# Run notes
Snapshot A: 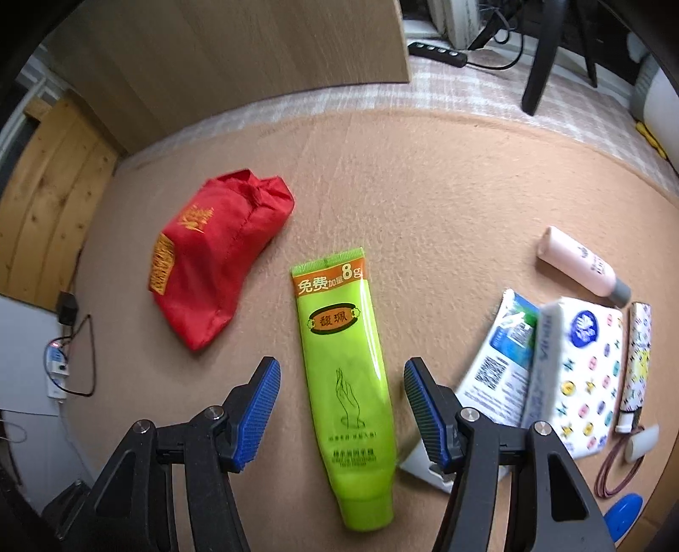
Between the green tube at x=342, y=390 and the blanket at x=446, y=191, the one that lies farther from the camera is the blanket.
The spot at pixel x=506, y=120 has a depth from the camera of 0.154 m.
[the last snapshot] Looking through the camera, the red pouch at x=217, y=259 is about 0.150 m away.
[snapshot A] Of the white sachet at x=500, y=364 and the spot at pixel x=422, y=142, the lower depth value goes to the white sachet at x=500, y=364.
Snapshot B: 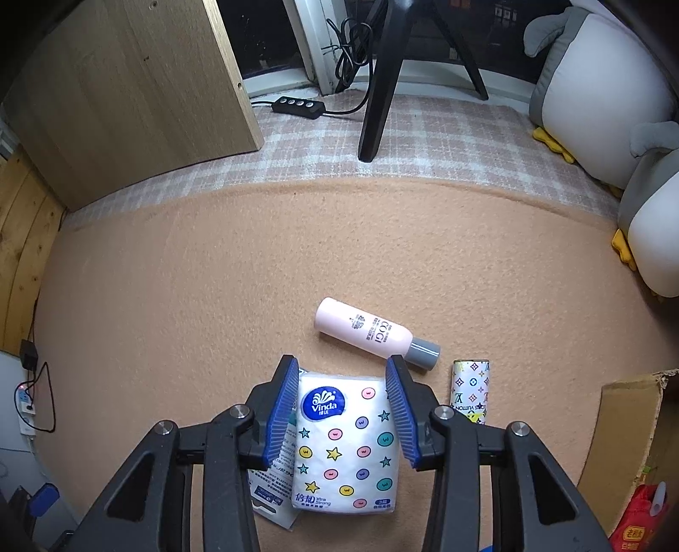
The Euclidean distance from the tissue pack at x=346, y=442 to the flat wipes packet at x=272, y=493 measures 0.078 m.
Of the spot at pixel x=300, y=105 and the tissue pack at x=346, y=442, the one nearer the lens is the tissue pack at x=346, y=442.
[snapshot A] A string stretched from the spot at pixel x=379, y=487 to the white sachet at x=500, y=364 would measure 0.091 m.
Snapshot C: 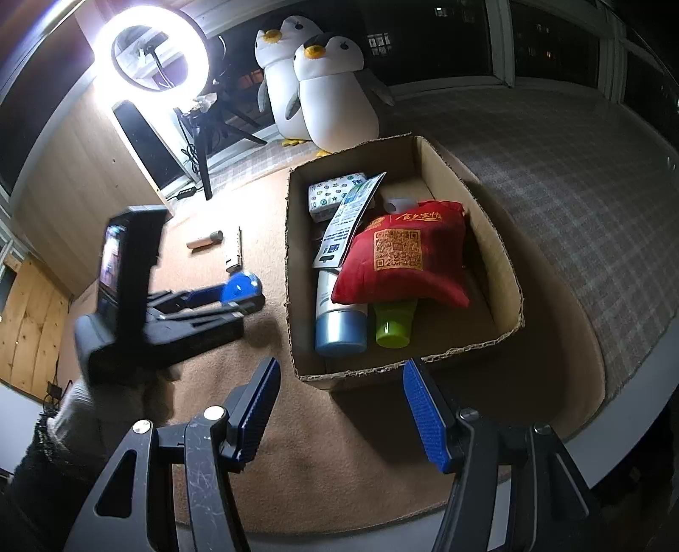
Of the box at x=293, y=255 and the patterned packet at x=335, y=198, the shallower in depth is the box.
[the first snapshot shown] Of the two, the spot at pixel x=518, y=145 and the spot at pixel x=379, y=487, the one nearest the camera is the spot at pixel x=379, y=487.
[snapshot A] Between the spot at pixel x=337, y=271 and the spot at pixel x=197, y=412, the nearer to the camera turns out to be the spot at pixel x=337, y=271.
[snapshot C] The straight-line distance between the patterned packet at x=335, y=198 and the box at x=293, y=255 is 0.095 m.
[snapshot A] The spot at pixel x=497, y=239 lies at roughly 0.139 m from the camera.
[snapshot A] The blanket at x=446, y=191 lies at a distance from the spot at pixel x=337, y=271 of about 0.092 m.
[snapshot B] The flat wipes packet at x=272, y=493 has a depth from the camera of 0.126 m.
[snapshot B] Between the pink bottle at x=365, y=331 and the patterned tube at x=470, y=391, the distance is 0.069 m.
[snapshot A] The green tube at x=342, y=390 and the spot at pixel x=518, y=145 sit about 0.216 m from each other.
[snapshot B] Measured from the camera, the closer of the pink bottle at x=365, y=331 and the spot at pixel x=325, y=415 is the spot at pixel x=325, y=415.
